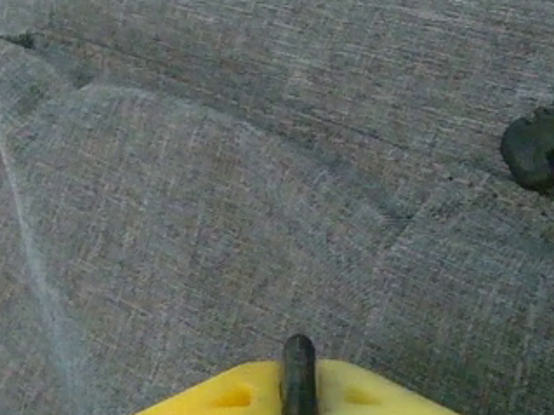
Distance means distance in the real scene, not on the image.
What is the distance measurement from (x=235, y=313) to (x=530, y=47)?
3.23 inches

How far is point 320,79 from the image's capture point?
147mm

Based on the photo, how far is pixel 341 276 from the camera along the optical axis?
139 mm

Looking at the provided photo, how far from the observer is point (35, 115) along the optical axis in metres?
0.182

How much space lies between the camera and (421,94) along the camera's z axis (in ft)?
0.450

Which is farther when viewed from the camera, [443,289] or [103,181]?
[103,181]

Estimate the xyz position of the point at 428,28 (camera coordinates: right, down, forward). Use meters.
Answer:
(0.031, -0.037, 0.137)

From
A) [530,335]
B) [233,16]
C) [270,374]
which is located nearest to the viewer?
[270,374]

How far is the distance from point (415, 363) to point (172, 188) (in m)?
0.068

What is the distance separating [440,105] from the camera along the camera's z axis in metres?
0.136

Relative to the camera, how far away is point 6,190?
0.657 feet

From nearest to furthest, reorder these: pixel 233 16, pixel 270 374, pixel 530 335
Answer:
pixel 270 374, pixel 530 335, pixel 233 16

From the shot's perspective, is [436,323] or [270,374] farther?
[436,323]

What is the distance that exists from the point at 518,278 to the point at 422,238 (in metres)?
0.020

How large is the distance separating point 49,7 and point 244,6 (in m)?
0.063

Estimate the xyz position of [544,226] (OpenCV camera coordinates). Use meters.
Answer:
(0.049, 0.003, 0.125)

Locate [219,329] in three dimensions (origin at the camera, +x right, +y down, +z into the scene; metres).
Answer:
(-0.012, 0.026, 0.152)

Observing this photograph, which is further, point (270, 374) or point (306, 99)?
point (306, 99)

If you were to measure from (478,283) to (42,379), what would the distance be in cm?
12.3

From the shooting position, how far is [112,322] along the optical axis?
6.56 inches

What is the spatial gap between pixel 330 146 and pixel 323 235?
0.76 inches

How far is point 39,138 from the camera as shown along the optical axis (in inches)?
7.07

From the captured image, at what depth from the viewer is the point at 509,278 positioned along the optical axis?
12.2cm
